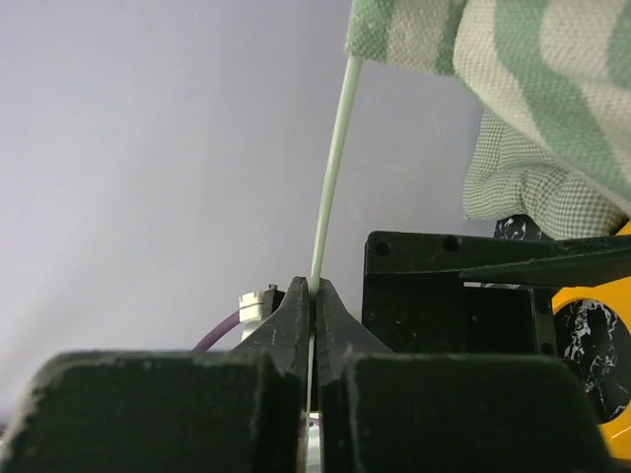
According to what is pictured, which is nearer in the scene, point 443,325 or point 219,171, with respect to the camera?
point 443,325

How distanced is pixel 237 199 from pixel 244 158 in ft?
0.244

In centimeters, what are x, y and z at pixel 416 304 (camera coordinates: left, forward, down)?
(-4.8, 19.1, 3.2)

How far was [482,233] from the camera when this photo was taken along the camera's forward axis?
72.6 centimetres

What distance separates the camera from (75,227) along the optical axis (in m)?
0.676

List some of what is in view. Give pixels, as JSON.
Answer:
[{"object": "pole", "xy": [330, 168]}, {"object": "striped fabric", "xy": [513, 69]}]

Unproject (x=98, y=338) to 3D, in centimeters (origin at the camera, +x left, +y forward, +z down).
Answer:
(41.3, 71.5, 18.3)

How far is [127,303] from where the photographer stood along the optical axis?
0.708 m

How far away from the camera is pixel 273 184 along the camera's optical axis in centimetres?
69.5

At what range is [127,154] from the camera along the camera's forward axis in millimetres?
664

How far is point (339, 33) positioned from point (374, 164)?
0.232 meters

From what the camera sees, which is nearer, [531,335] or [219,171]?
[531,335]

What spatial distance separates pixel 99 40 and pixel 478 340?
0.730m

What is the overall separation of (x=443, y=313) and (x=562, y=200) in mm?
345

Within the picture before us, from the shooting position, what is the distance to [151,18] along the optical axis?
0.632 metres

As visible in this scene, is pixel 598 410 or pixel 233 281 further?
pixel 233 281

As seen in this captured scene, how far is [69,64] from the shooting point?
63.2 centimetres

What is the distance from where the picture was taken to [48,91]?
63.6 cm
